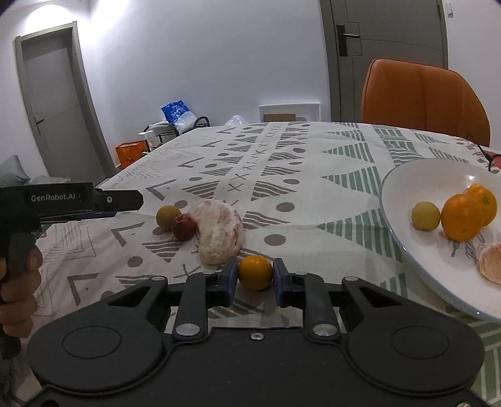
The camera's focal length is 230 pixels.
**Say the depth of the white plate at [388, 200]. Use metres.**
About 0.168 metres from the camera.

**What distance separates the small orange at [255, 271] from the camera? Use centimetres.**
It's 12.5 centimetres away.

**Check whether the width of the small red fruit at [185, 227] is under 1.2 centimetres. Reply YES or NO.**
NO

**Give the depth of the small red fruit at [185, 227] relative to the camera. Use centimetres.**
Looks like 21.7 centimetres.

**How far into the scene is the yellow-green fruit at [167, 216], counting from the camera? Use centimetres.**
Approximately 22.9 centimetres.

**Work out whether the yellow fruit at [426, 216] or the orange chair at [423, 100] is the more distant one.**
The orange chair is farther.

